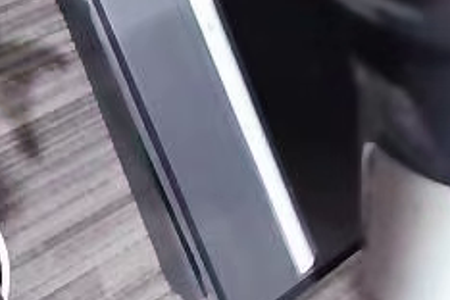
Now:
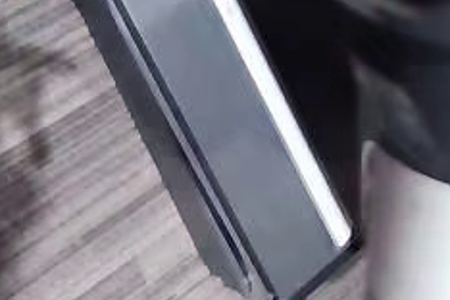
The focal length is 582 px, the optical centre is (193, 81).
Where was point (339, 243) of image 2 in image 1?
[301, 269]
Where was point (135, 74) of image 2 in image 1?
[111, 81]
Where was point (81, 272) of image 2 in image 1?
[40, 277]
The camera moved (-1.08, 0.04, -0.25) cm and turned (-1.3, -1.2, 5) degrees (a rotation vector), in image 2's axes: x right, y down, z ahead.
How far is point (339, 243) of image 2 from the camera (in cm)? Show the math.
Same point in image 1: (301, 269)
Lens distortion: small
With the camera's turn undone = (301, 269) rotated by (1.3, 1.2, -5) degrees = (328, 245)
Parallax in x = 328 − 339 = -11 px
Pixels from centre = 328 − 193 = 135 px
Depth = (focal length × move right − pixels from centre × move ahead) ÷ parallax = (582 × (-1.08) − 135 × (-0.25)) ÷ (-11) = (-628.56 − (-33.75)) ÷ (-11) = -594.81 ÷ (-11) = 54.1 cm
